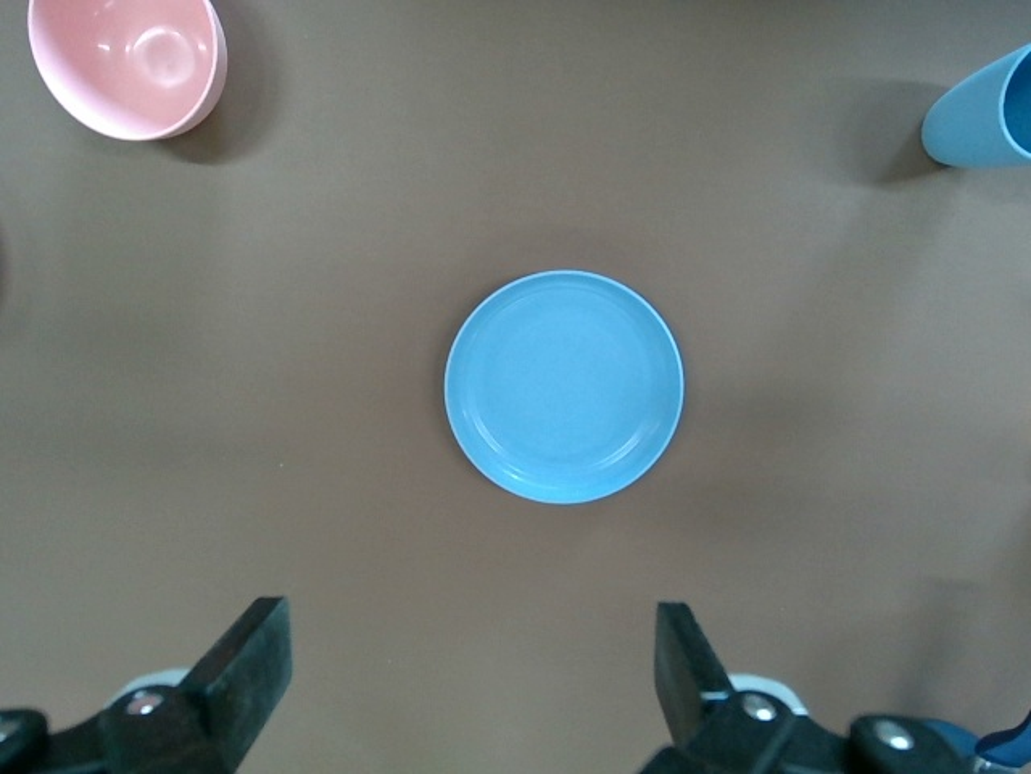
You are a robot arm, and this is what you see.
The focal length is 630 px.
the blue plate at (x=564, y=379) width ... 19.9 cm
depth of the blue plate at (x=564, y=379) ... 53.8 cm
